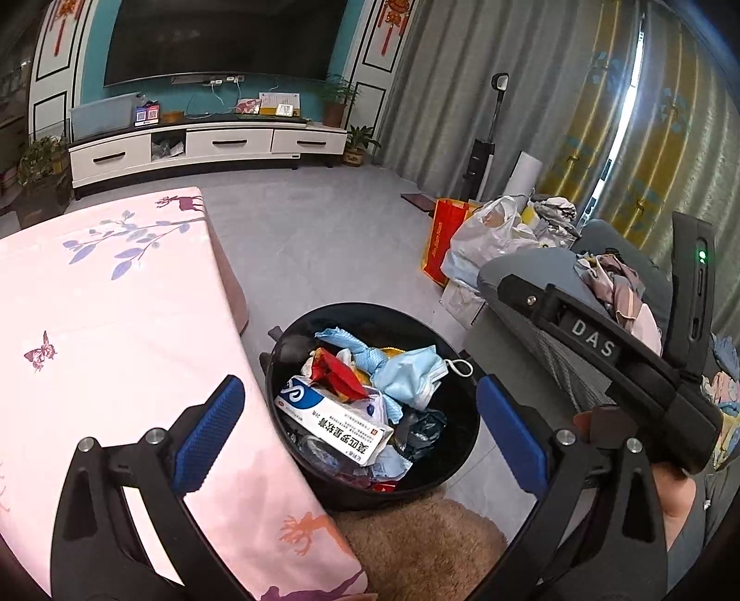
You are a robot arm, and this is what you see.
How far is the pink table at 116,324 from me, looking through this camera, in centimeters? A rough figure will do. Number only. 22
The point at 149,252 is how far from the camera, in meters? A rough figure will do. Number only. 0.32
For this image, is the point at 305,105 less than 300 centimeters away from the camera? yes
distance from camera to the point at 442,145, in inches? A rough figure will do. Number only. 77
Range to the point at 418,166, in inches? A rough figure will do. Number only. 88
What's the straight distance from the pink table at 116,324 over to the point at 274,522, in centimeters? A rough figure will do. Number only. 25
